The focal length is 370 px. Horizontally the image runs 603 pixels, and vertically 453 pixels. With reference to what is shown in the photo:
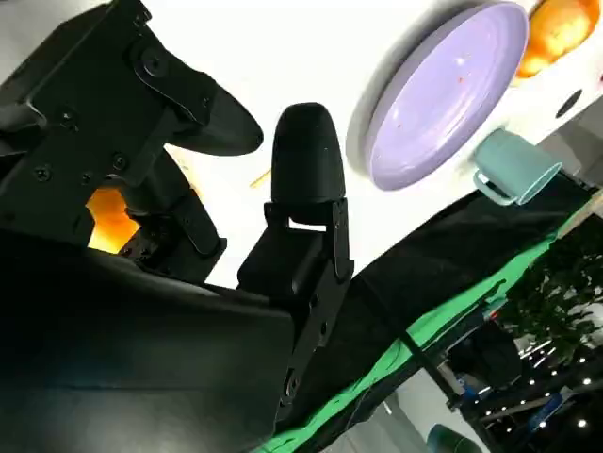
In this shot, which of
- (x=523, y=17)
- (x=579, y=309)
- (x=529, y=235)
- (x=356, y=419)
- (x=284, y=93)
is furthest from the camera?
(x=579, y=309)

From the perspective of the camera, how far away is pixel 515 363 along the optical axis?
2.756 metres

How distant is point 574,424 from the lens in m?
4.280

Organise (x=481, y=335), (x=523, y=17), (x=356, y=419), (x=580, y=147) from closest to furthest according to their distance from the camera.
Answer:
(x=523, y=17) < (x=356, y=419) < (x=580, y=147) < (x=481, y=335)

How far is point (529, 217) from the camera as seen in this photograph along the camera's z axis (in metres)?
1.016

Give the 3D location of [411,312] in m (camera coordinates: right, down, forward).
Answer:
(0.273, 0.207, 0.924)

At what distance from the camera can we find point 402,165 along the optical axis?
0.406 metres

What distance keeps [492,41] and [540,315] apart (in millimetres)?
4120

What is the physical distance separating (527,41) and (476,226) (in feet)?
2.472

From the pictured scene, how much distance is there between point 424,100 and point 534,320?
13.556ft

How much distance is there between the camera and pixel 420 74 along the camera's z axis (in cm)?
31.9

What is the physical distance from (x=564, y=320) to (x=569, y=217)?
10.981ft

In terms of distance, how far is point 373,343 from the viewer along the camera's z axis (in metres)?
0.898

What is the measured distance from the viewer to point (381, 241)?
1.852 feet

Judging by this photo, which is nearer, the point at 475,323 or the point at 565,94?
the point at 565,94

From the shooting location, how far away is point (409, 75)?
0.920ft

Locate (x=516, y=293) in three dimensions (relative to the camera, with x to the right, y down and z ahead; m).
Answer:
(2.201, 0.655, 3.759)

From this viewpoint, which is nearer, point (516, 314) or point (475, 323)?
point (475, 323)

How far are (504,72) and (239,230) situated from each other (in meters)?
0.310

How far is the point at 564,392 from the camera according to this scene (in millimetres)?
4609

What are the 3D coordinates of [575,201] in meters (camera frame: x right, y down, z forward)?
(0.758, -0.080, 1.014)

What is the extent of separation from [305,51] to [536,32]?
273mm

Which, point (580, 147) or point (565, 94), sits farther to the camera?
point (580, 147)
